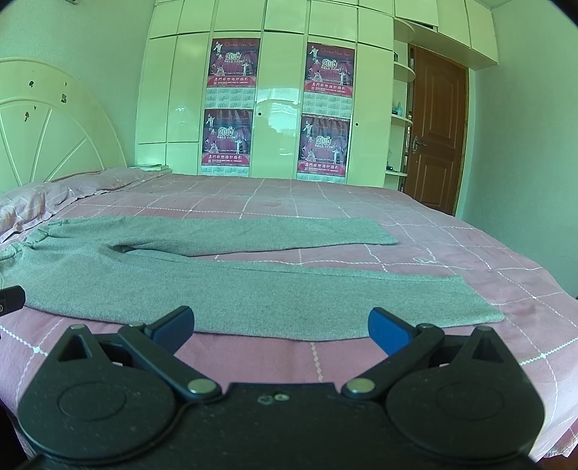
Give me the range from the camera to the spot at pixel (292, 307). Answer in cm. Round it.

Around 31 centimetres

Which is farther away in this picture, the spot at pixel (371, 72) or the spot at pixel (307, 236)?

The spot at pixel (371, 72)

Does the spot at pixel (185, 203) lie farther from the camera than the spot at pixel (214, 93)? Answer yes or no.

No

Any idea how far the spot at pixel (292, 307) is from the spot at pixel (140, 81) (cm)? Round it.

Around 229 centimetres

